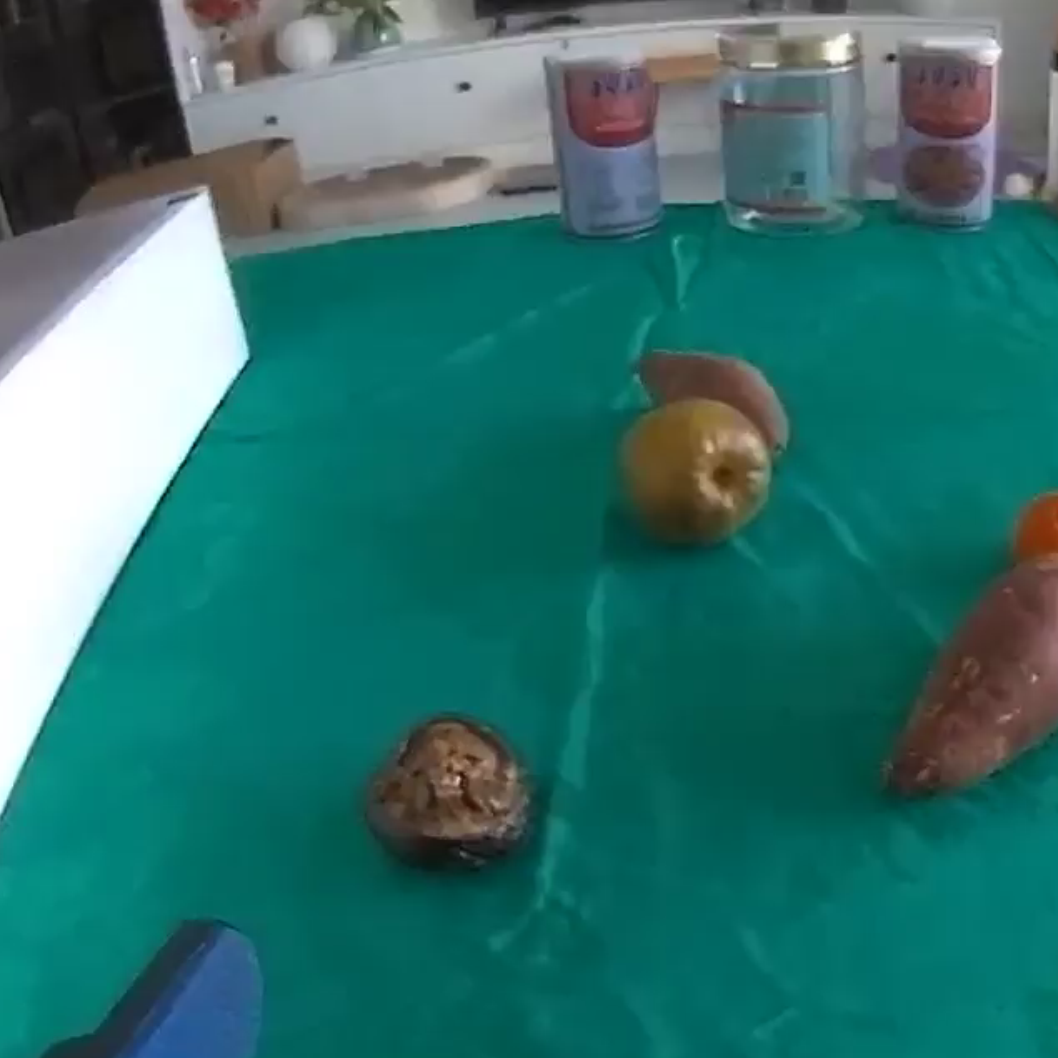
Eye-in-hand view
If you listed the objects in the order a Hebrew reader scans a line, which comes last, the brown sweet potato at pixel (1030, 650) or the dark round fruit at pixel (447, 800)?
=> the dark round fruit
Should I advise someone starting from the brown sweet potato to search to the right in the image for the dark round fruit at pixel (447, 800)?
=> no
